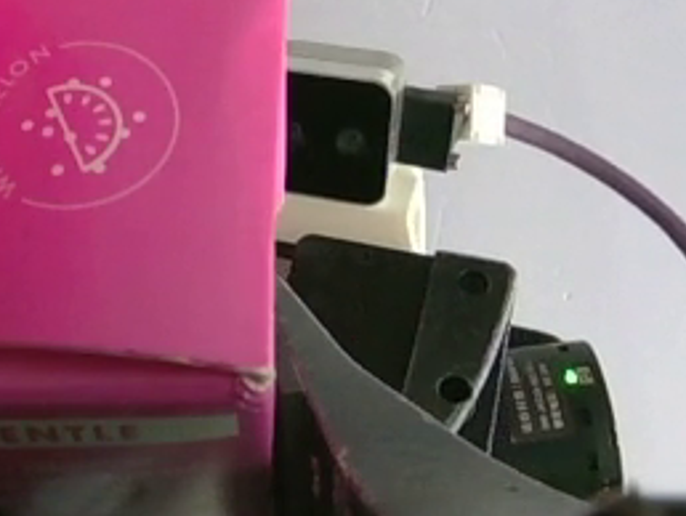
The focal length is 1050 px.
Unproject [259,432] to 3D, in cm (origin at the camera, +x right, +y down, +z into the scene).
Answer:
(-0.7, 1.3, 8.2)

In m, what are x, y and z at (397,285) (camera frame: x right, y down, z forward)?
(0.014, 0.007, 0.286)

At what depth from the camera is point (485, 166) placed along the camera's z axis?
912 millimetres

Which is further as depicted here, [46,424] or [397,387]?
[397,387]

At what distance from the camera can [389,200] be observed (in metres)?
0.320

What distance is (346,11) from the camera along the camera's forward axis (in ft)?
3.018

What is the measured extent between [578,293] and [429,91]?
62.1 cm

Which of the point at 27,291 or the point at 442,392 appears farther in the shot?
the point at 442,392

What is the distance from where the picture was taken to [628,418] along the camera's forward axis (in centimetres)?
90.0

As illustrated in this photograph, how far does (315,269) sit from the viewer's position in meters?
0.293

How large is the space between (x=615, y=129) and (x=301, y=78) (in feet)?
2.145

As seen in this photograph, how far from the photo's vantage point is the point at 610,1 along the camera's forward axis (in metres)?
0.916

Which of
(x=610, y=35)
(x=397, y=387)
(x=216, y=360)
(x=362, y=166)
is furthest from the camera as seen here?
(x=610, y=35)

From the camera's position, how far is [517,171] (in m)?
0.910

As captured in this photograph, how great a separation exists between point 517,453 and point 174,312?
286 mm

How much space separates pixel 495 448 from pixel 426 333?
0.088 metres

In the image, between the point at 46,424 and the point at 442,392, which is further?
the point at 442,392

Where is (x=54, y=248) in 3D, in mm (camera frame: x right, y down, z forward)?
(-21, -1, 75)

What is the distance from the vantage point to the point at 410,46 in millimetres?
918

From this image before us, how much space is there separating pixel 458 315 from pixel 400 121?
6.5 cm

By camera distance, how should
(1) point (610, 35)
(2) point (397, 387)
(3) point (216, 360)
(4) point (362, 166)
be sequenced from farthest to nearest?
1. (1) point (610, 35)
2. (4) point (362, 166)
3. (2) point (397, 387)
4. (3) point (216, 360)

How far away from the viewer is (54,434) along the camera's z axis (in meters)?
0.080

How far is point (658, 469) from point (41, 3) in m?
0.877
